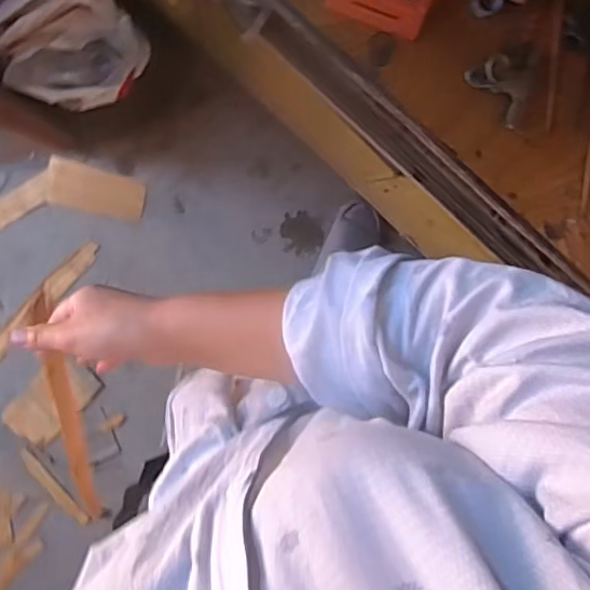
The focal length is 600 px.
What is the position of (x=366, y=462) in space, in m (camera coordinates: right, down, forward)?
(0.028, 0.067, 0.247)

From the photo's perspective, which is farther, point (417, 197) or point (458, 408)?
point (417, 197)

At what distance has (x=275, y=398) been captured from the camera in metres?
0.50

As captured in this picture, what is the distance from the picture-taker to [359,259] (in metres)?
0.38

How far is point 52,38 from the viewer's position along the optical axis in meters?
1.08

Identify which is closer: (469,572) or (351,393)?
(469,572)

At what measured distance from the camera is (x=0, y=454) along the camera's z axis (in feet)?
4.97

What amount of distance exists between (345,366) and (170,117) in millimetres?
1177

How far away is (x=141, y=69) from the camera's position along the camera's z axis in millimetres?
1321

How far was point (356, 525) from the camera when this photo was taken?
0.23 meters

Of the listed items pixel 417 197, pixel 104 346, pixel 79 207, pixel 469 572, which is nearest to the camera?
pixel 469 572

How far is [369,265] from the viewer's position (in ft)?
1.20

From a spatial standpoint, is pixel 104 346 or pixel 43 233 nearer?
pixel 104 346

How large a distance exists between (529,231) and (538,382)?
0.38m

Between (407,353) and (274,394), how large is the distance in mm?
183

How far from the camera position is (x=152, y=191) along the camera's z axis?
4.694 ft

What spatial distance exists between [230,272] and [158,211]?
0.23 metres

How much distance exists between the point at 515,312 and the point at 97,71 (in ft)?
3.28

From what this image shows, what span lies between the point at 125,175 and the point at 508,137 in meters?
1.03

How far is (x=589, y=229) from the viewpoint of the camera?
600 millimetres

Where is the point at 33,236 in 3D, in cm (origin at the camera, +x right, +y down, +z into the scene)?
(-63.1, -14.1, 142.2)

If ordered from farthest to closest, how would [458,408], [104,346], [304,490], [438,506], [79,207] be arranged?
[79,207] → [104,346] → [458,408] → [304,490] → [438,506]

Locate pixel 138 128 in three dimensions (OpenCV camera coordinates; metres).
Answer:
(-0.365, -0.387, 1.368)
